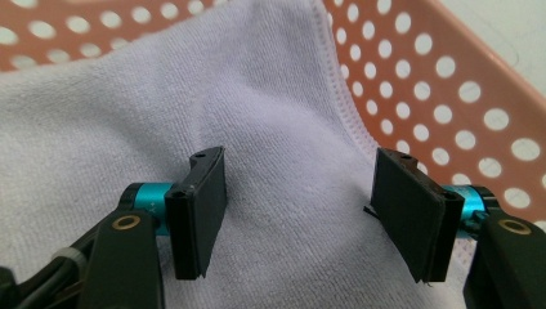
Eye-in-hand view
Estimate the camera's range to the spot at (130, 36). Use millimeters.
171
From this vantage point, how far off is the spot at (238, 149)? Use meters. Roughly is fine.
0.11
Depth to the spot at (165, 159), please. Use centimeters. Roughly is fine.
11
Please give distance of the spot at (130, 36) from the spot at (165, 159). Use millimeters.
105
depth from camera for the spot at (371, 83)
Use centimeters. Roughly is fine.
16
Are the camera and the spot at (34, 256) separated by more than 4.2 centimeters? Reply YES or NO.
YES
